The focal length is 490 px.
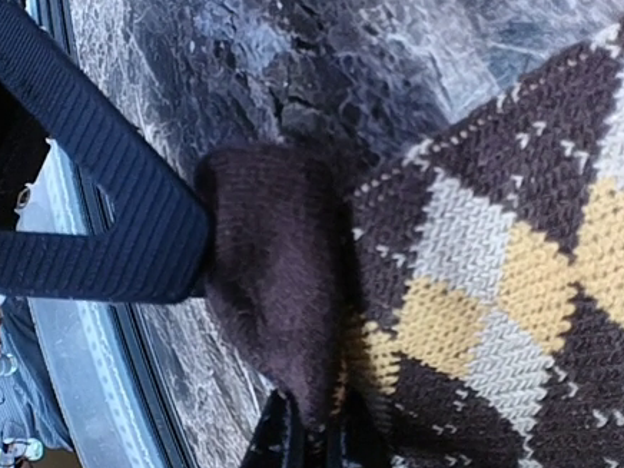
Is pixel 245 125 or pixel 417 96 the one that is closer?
pixel 417 96

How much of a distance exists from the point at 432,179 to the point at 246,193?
27 mm

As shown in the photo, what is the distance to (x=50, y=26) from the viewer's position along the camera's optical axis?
26.1 cm

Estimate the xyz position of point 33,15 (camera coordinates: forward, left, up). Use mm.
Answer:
(292, 201, 159)

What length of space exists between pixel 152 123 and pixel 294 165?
10.0cm

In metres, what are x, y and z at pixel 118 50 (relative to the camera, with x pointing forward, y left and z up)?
(0.169, 0.074, 0.070)

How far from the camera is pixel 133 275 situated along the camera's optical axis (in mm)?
70

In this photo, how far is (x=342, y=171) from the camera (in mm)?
89

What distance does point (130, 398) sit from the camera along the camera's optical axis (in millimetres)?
239

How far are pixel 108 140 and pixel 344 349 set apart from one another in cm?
4.8

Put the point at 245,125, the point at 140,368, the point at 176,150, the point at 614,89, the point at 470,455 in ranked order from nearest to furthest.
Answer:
the point at 614,89 < the point at 470,455 < the point at 245,125 < the point at 176,150 < the point at 140,368

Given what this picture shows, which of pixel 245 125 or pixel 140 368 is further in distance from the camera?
pixel 140 368

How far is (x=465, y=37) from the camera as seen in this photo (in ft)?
0.210

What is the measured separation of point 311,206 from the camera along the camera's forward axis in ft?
0.224

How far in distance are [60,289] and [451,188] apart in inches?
2.28

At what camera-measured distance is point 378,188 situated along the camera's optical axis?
67 mm

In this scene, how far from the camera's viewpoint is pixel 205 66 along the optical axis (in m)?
0.120

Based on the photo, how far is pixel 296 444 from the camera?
0.207 ft

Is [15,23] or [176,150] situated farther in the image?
[176,150]

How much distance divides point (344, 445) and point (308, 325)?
0.058ft

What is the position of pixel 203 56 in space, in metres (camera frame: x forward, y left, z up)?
(0.120, 0.028, 0.046)

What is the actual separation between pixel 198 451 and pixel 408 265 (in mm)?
157

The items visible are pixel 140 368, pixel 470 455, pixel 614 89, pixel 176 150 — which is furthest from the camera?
pixel 140 368
